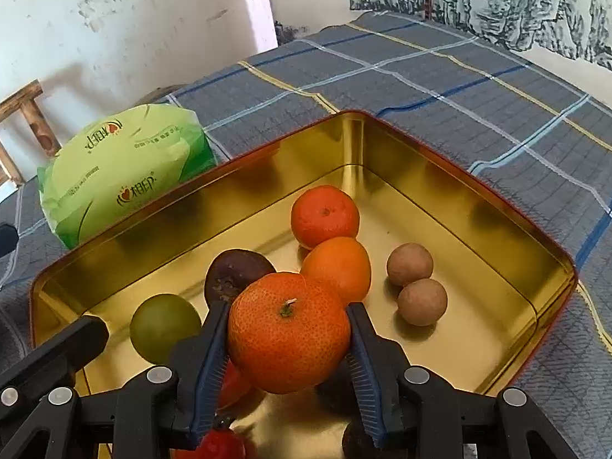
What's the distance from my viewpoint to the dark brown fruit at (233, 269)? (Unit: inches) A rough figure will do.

7 inches.

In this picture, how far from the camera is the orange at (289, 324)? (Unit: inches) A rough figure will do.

I'd say 4 inches.

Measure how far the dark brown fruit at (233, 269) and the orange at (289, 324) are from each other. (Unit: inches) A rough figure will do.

About 3 inches apart.

